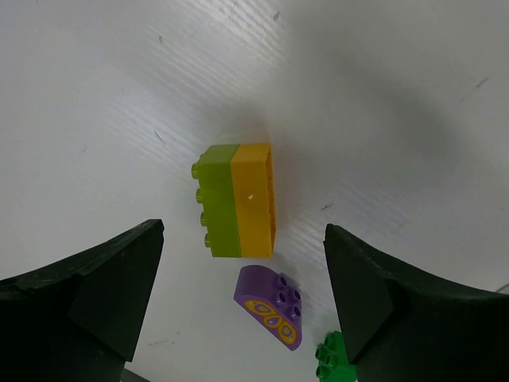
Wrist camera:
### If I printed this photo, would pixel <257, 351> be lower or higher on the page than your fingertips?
Lower

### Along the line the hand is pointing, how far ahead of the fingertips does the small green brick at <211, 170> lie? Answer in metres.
0.036 metres

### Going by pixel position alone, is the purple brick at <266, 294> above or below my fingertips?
Below

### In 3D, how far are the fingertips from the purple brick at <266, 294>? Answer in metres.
0.082 metres

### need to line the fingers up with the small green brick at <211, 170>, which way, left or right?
Left

